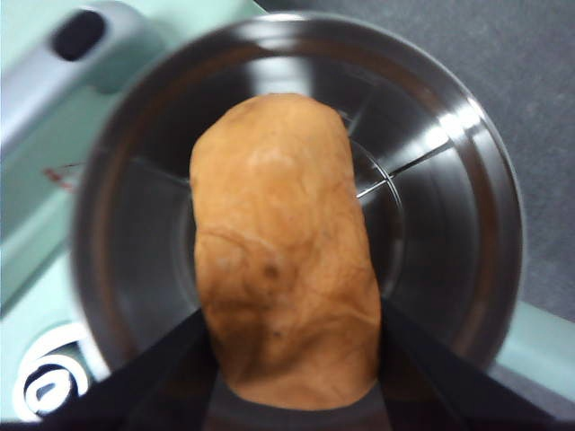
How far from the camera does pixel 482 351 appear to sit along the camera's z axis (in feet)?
0.451

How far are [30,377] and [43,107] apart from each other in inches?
4.84

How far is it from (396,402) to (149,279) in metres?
0.099

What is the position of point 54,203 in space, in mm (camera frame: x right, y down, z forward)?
(-111, -5, 187)

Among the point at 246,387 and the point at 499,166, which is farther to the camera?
the point at 499,166

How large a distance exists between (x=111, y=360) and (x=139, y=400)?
0.068m

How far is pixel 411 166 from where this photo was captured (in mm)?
173

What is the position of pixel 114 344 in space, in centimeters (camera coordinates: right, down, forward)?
(-5.8, 4.2, 13.2)

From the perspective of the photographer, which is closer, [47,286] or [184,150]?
[184,150]

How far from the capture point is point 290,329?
9.4 cm

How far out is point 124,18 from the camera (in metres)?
0.159

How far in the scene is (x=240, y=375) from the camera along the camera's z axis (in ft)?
0.322

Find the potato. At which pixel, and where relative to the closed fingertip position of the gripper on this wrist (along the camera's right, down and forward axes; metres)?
[282, 250], offset (-0.004, -0.021, -0.028)

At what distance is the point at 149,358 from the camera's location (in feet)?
0.284

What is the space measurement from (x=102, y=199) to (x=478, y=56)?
28.5 cm

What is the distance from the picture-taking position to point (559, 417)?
281 mm

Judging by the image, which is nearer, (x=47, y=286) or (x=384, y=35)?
(x=384, y=35)

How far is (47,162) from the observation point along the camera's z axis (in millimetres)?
181
